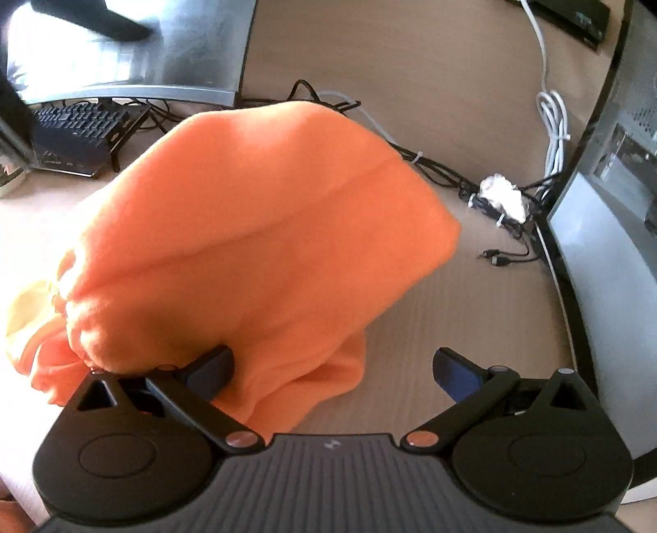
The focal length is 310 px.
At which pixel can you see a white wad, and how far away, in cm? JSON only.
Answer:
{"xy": [503, 197], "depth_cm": 33.2}

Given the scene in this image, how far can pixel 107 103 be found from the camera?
0.970 feet

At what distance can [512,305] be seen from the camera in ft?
0.825

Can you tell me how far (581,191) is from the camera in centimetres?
25.4

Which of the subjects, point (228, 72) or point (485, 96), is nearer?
point (228, 72)

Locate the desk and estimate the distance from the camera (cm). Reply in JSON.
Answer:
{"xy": [472, 308], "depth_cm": 23.7}

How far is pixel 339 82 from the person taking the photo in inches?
14.33

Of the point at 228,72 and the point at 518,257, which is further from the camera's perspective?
the point at 518,257

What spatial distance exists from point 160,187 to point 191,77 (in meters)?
0.228

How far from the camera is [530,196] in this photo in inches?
13.69

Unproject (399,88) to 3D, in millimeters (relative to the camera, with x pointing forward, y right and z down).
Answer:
(350, 89, -261)

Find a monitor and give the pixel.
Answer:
(143, 49)

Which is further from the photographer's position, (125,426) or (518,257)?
(518,257)

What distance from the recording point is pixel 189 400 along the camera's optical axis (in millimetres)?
70

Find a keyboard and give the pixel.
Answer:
[78, 131]

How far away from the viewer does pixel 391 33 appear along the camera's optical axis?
0.981 feet

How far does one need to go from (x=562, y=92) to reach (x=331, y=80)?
1.074 ft

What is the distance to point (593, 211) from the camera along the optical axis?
0.225m

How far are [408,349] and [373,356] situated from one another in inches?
1.04

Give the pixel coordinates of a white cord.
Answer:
(554, 135)

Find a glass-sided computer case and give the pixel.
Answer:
[607, 245]

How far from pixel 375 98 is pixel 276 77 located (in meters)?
0.151

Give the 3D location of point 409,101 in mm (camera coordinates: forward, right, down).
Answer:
(359, 102, -244)
